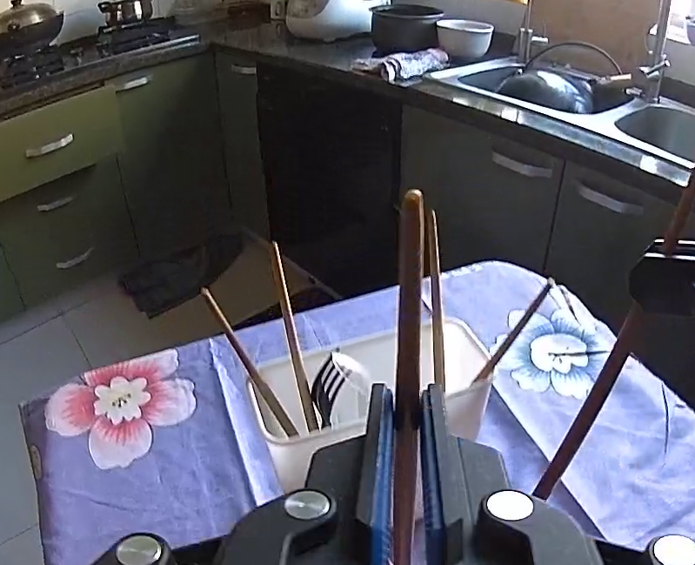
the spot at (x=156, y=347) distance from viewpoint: 163.2 cm
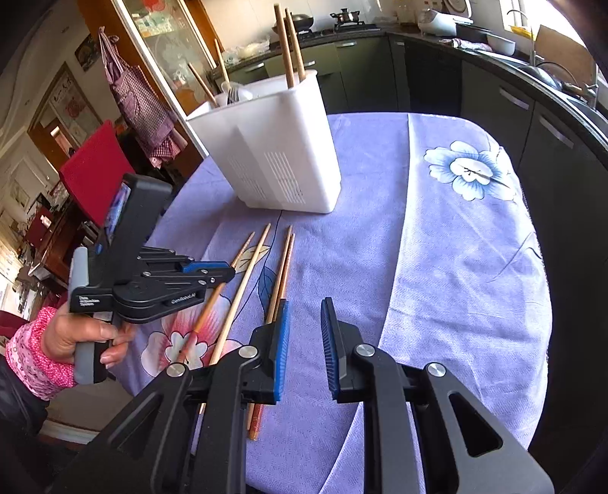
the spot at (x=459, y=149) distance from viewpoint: 28.1 cm
